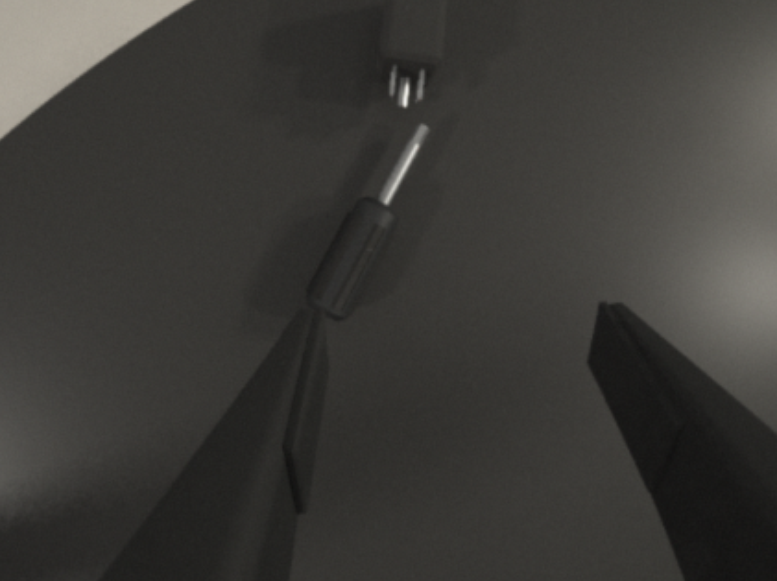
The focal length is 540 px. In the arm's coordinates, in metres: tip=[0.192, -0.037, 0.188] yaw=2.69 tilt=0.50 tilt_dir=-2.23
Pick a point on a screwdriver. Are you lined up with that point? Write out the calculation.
Screwdriver: pixel (360, 244)
Going straight down, the gripper lands at: (398, 308)
Error right in the picture ≈ -0.018 m
Error up in the picture ≈ 0.029 m
Picture right, in the arm's axes = (cos(yaw), sin(yaw)) = (cos(2.69), sin(2.69)) = (-0.900, 0.436)
Picture up, in the arm's axes = (-sin(yaw), cos(yaw)) = (-0.436, -0.900)
Move = error right × picture right + error up × picture up = -0.018 × (-0.900, 0.436) + 0.029 × (-0.436, -0.900) = (0.004, -0.034) m
Goal = tip + move = (0.192, -0.037) + (0.004, -0.034) = (0.196, -0.071) m
Distance to move = √(0.004² + (-0.034)²) = 0.034 m
Lined up (within 0.02 m)? 0.034 ≥ 0.02, so no
